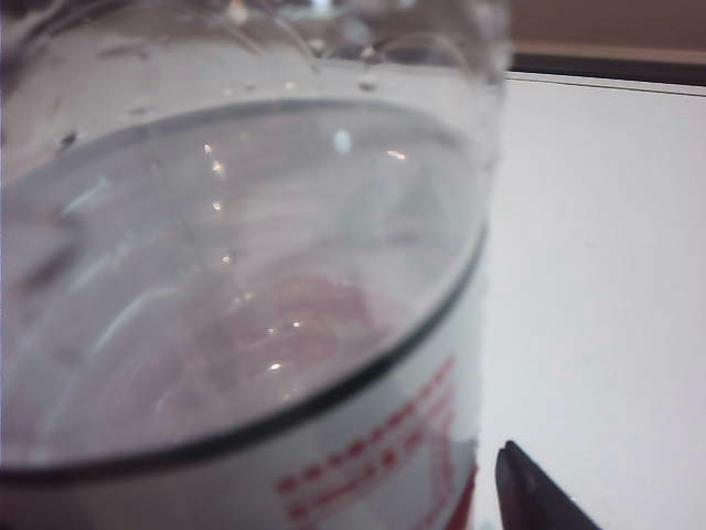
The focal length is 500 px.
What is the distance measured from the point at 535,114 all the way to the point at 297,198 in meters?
0.187

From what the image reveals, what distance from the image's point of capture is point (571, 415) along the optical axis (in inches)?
6.75

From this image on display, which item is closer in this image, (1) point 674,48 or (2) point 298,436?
(2) point 298,436

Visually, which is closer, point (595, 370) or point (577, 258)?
point (595, 370)

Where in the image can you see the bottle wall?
[244,277]

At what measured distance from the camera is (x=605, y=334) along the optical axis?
0.649 ft

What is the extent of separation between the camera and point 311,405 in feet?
0.600

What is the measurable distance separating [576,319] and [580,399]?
4.0cm

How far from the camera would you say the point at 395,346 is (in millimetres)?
204

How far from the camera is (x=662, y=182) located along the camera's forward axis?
276 mm

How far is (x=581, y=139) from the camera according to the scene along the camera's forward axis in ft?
1.068

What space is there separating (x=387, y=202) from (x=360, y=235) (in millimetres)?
35

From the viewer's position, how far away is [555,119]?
1.156 ft

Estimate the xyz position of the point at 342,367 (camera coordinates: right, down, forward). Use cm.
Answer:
(-0.7, 4.1, 19.7)

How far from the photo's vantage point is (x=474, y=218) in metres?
0.271

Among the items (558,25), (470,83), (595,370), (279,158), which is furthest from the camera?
(558,25)

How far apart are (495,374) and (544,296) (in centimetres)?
5.0

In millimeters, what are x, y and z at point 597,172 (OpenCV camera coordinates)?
(138, -52, 292)
